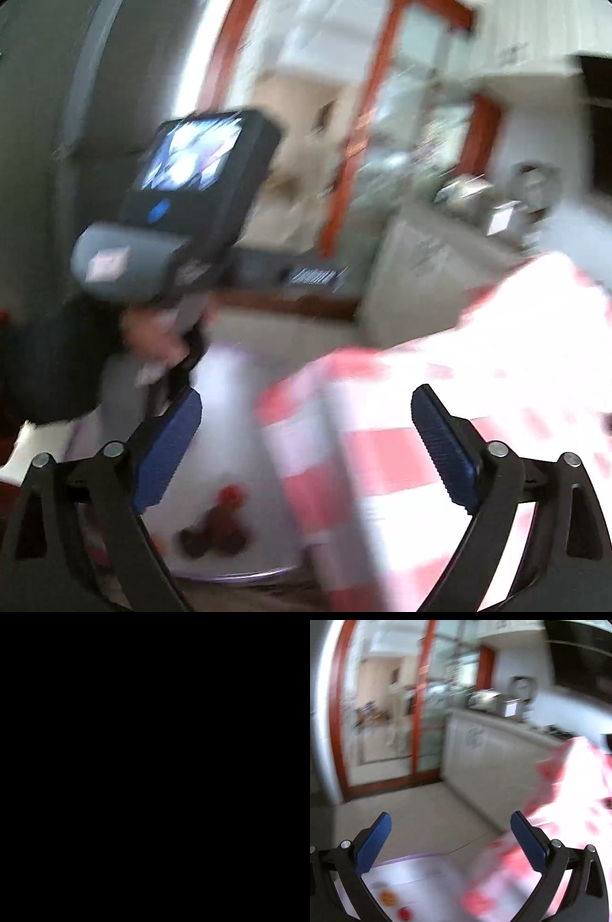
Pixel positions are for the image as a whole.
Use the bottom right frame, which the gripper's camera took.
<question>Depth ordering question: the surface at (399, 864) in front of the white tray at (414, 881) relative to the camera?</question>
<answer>yes</answer>
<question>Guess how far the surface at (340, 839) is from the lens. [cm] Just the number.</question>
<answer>66.4</answer>
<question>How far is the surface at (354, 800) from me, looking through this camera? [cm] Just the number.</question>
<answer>104.0</answer>
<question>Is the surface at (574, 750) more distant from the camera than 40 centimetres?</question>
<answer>no</answer>
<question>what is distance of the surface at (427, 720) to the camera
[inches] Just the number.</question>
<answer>52.1</answer>
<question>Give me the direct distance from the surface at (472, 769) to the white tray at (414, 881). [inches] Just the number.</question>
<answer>36.1</answer>
